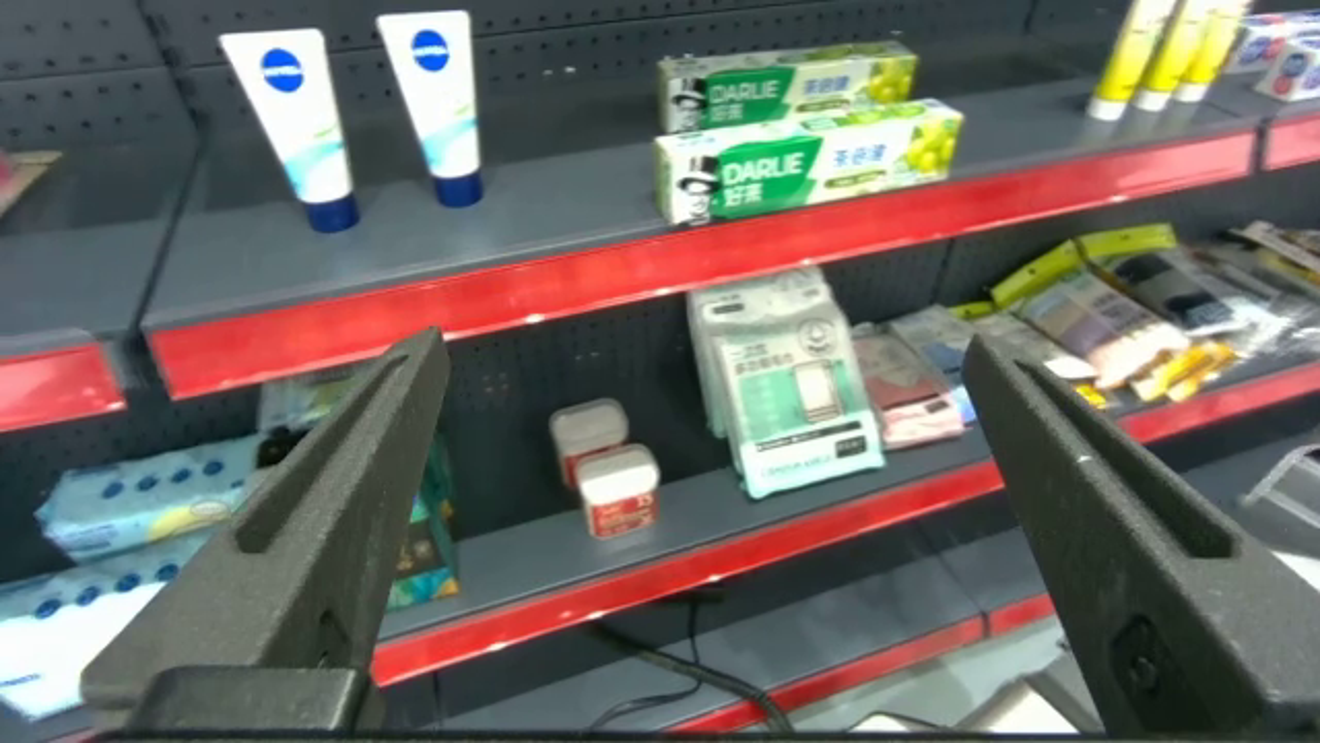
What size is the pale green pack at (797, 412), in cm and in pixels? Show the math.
True span ≈ 20.9 cm
Edges: (772, 314), (816, 482)
Span in the image = sqrt((816 - 772)^2 + (482 - 314)^2) = 174 px
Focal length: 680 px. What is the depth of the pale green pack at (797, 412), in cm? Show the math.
Distance = focal length * true span / span in the image = 680 * 20.9 / 174 = 81.7 cm
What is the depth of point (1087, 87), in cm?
66.0
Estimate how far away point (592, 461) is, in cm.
77.7
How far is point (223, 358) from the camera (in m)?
0.419
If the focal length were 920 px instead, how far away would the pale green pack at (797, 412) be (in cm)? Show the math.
Distance = focal length * true span / span in the image = 920 * 20.9 / 174 = 110.5 cm
